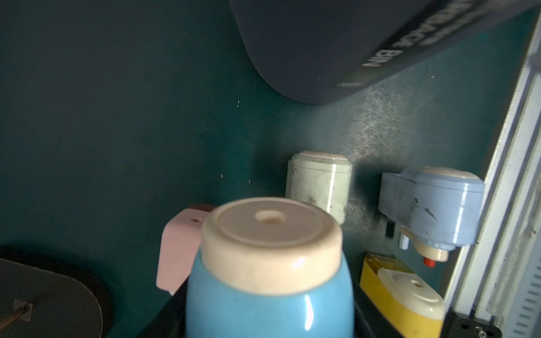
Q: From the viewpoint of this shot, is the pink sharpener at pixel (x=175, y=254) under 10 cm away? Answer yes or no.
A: no
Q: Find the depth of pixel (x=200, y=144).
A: 25.3 cm
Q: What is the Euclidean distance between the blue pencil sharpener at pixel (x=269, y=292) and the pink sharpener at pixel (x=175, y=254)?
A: 16.4 cm
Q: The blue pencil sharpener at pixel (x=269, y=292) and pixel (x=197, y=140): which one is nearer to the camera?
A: the blue pencil sharpener at pixel (x=269, y=292)
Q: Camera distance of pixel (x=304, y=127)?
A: 25.0 cm
